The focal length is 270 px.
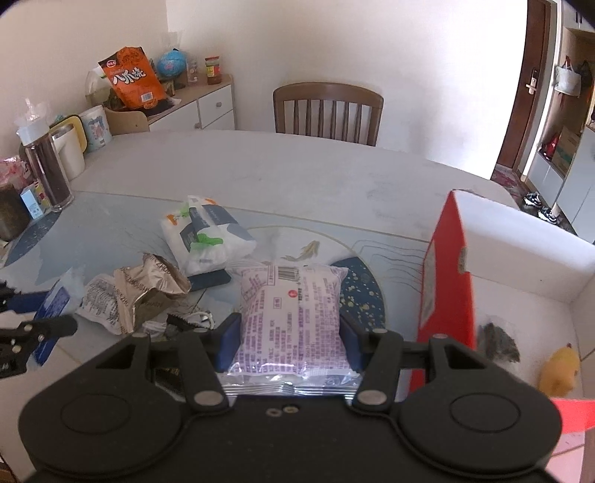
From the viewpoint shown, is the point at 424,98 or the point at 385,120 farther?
the point at 385,120

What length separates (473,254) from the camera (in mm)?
280

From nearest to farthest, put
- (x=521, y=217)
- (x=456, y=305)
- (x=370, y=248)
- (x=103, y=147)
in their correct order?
(x=456, y=305) → (x=521, y=217) → (x=370, y=248) → (x=103, y=147)

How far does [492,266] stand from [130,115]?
37.34 inches

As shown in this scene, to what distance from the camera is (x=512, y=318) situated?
24.7 centimetres

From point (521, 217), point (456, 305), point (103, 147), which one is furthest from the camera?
point (103, 147)

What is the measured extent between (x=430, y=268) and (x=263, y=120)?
1.177m

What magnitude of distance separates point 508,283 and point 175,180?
564 millimetres

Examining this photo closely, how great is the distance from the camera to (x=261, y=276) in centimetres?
13.1

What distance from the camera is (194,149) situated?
1.845 feet

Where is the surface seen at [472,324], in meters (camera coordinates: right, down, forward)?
(0.110, 0.044, 0.138)

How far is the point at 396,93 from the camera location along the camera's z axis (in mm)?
958

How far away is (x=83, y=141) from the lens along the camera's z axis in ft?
1.853

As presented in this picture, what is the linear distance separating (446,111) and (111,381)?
50.99 inches

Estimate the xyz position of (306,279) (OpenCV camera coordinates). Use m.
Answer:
(0.007, 0.012, 0.131)

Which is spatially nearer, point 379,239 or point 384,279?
point 384,279

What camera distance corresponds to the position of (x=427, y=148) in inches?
42.40

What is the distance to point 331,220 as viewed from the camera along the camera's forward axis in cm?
37.9

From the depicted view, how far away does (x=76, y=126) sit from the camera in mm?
522

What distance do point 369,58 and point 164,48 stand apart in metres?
0.966

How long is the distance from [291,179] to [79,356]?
1.345ft

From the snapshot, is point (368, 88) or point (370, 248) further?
point (368, 88)

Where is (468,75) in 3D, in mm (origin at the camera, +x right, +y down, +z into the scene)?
(725, -725, 779)
